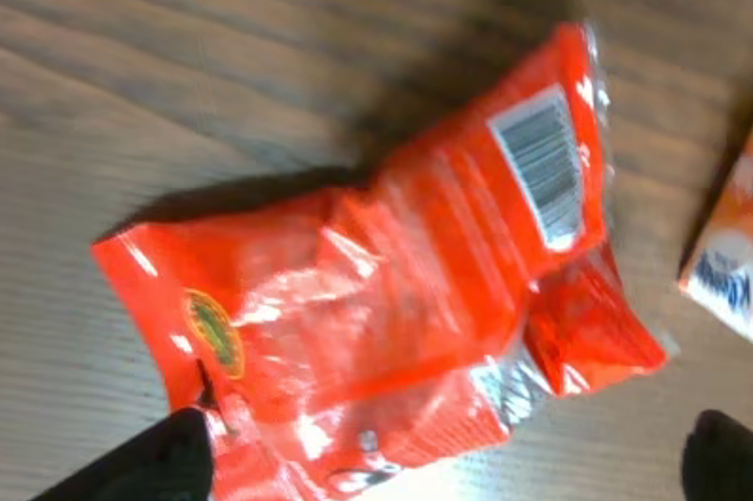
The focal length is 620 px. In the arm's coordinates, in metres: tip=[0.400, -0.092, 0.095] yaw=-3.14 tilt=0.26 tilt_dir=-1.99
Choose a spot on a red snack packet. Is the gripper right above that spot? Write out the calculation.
Red snack packet: pixel (368, 319)
Spot straight below the gripper: (410, 307)
Offset right in the image: about -0.011 m
Offset up in the image: about -0.005 m
Image right, in the arm's axes = (cos(yaw), sin(yaw)) = (cos(-3.14), sin(-3.14)) = (-1.000, -0.002)
Image up, in the arm's axes = (-sin(yaw), cos(yaw)) = (0.002, -1.000)
Move = offset right * image right + offset up * image up = -0.011 * (-1.000, -0.002) + (-0.005) * (0.002, -1.000) = (0.011, 0.005) m
Target = tip + move = (0.400, -0.092) + (0.011, 0.005) = (0.411, -0.087) m
Length of the move = sqrt(0.011^2 + 0.005^2) = 0.012 m
Lined up (within 0.02 m)? 0.012 < 0.02, so yes
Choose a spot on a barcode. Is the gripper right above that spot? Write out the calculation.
Barcode: pixel (533, 129)
Spot straight below the gripper: (410, 307)
Offset right in the image: about 0.031 m
Offset up in the image: about 0.044 m
Image right, in the arm's axes = (cos(yaw), sin(yaw)) = (cos(-3.14), sin(-3.14)) = (-1.000, -0.002)
Image up, in the arm's axes = (-sin(yaw), cos(yaw)) = (0.002, -1.000)
Move = offset right * image right + offset up * image up = 0.031 * (-1.000, -0.002) + 0.044 * (0.002, -1.000) = (-0.031, -0.044) m
Target = tip + move = (0.400, -0.092) + (-0.031, -0.044) = (0.369, -0.136) m
Length of the move = sqrt((-0.031)^2 + (-0.044)^2) = 0.054 m
Lined up (within 0.02 m)? 0.054 >= 0.02, so no
